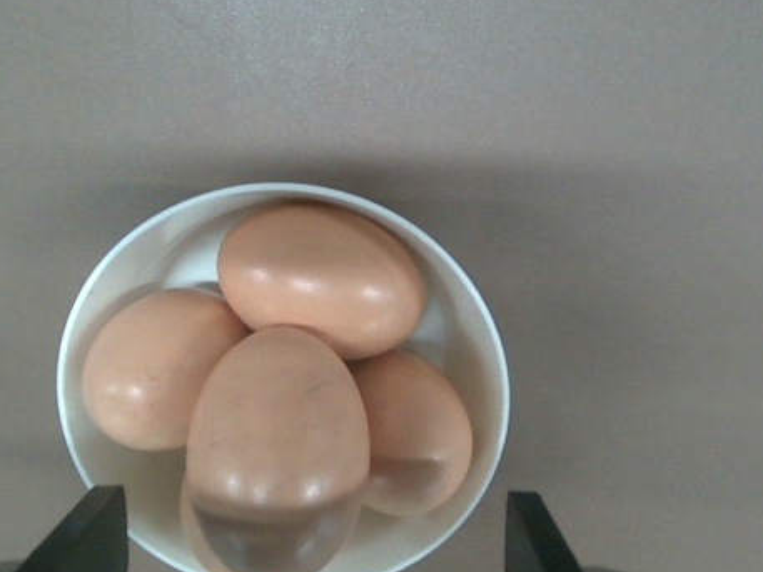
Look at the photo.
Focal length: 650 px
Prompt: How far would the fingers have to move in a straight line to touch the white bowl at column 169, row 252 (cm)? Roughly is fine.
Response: 8 cm.

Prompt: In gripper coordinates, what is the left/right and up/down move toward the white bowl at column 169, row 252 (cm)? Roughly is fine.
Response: 4 cm to the left, 6 cm up.

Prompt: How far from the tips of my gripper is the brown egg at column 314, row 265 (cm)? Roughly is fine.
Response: 6 cm.

